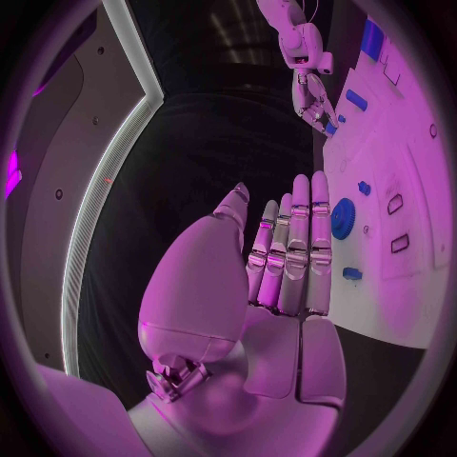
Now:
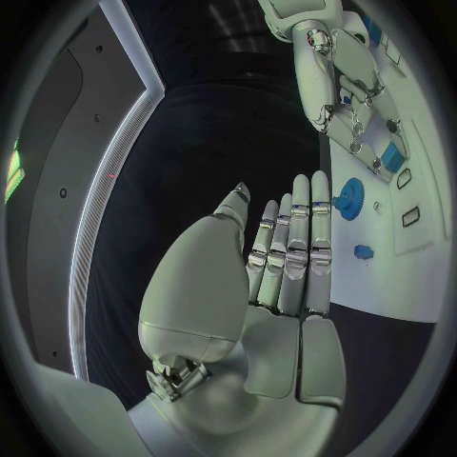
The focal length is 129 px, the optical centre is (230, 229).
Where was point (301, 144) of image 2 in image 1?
[296, 156]
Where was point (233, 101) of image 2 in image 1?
[231, 111]
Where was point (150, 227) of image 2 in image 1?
[145, 234]
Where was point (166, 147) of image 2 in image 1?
[163, 154]
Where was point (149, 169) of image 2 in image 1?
[146, 176]
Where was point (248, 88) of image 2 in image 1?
[246, 99]
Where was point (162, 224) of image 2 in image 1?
[157, 232]
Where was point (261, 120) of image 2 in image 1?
[257, 132]
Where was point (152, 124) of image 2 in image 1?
[150, 130]
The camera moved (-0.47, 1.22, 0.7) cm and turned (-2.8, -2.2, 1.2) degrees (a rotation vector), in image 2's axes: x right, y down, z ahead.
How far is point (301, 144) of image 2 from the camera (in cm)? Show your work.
In image 1: (296, 156)
Lens distortion: too large to triangulate
Depth by eye ≈ 61.9 cm
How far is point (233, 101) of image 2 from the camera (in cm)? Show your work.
In image 1: (231, 111)
Lens distortion: too large to triangulate
Depth by eye ≈ 79.9 cm
